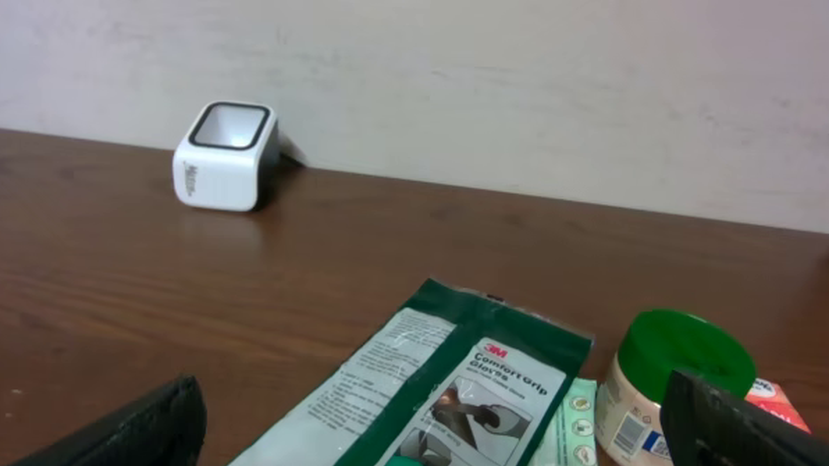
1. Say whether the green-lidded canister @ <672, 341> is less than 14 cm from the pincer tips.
no
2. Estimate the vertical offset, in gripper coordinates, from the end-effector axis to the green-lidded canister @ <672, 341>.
down by 8.2 cm
